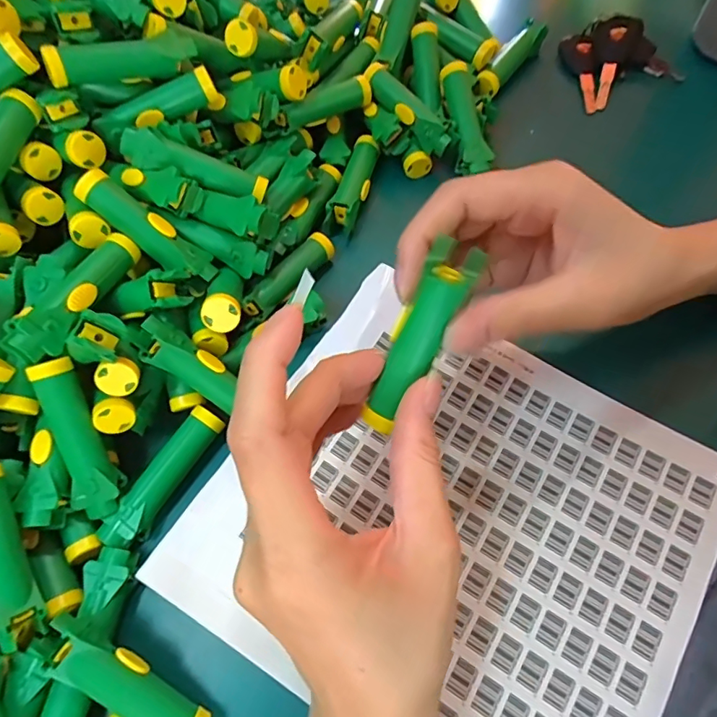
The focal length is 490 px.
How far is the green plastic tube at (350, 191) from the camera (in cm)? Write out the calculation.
Opposite edges: (372, 136), (329, 234)
True size ≈ 7.5 cm
Size in pixels = √((372 - 329)² + (234 - 136)²) = 107 px
Depth = focal length × true size / size in pixels = 490 × 7.5 / 107 = 34.3 cm
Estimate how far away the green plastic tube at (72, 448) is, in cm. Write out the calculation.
Opposite edges: (50, 360), (106, 518)
True size ≈ 8.4 cm
Size in pixels = √((106 - 50)² + (518 - 360)²) = 168 px
Depth = focal length × true size / size in pixels = 490 × 8.4 / 168 = 24.5 cm
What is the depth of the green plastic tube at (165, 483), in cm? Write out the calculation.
Opposite edges: (211, 412), (110, 546)
True size ≈ 9.0 cm
Size in pixels = √((211 - 110)² + (546 - 412)²) = 168 px
Depth = focal length × true size / size in pixels = 490 × 9.0 / 168 = 26.2 cm
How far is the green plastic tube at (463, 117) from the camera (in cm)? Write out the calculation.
Opposite edges: (454, 60), (477, 173)
True size ≈ 8.1 cm
Size in pixels = √((477 - 454)² + (173 - 60)²) = 115 px
Depth = focal length × true size / size in pixels = 490 × 8.1 / 115 = 34.5 cm
